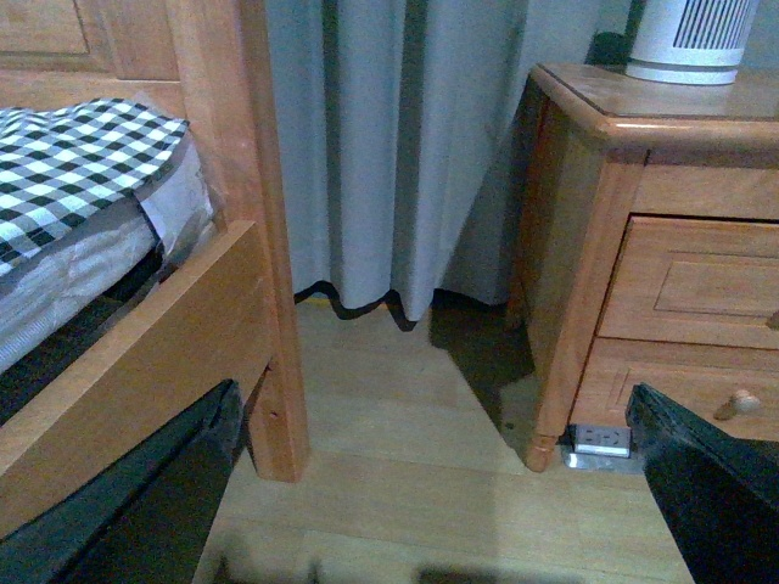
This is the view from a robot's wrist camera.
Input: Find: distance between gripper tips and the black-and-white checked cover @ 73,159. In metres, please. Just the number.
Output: 0.326
